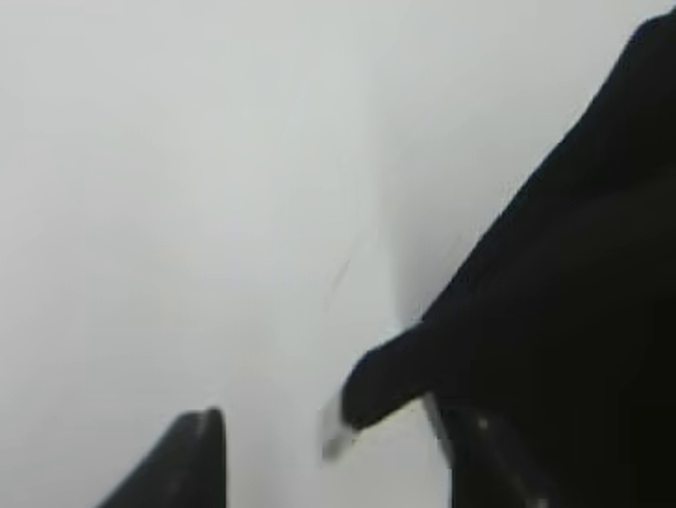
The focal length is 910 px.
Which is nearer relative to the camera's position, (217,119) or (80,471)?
(80,471)

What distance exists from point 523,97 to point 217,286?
0.16 metres

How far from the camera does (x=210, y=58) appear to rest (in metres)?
0.41

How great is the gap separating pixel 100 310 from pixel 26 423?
49 millimetres

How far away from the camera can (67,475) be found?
0.30 metres

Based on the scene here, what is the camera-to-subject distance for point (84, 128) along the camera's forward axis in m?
0.39

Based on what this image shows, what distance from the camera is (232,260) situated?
35.3 cm

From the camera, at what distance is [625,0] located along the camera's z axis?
44.2cm

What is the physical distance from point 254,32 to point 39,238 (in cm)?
14.4

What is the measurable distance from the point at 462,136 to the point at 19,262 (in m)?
0.19

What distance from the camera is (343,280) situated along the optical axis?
0.35 metres

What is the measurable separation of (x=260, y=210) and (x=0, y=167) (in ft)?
0.35

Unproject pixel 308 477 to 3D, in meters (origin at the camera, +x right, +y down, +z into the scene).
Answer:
(-0.010, 0.074, 0.301)

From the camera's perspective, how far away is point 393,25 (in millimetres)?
432

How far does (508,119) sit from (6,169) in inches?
8.39

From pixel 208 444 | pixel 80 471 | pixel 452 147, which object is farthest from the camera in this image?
pixel 452 147

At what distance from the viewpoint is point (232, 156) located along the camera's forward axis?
0.38m

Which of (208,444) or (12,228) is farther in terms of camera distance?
(12,228)

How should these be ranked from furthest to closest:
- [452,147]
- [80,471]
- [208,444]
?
[452,147]
[80,471]
[208,444]

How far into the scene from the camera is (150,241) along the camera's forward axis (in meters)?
0.36

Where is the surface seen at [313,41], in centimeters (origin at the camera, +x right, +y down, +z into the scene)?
(-1.1, -9.9, 42.4)

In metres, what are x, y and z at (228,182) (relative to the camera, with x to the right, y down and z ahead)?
(-0.045, -0.030, 0.374)
